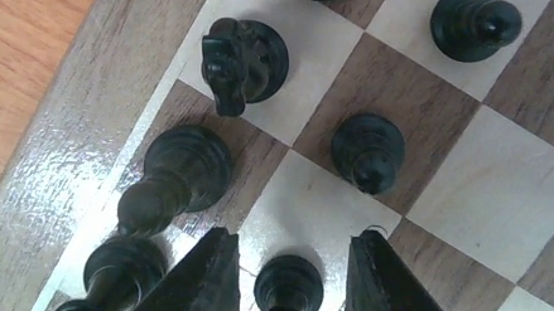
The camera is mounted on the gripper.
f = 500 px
[request] distance left right from fingers to the black pawn at (x=475, y=22)? Use m.
[reply] 0.030 metres right, more or less.
[request] To point my fingers straight at the black pawn at (x=475, y=22), up or down in my image?
[reply] The gripper should go up.
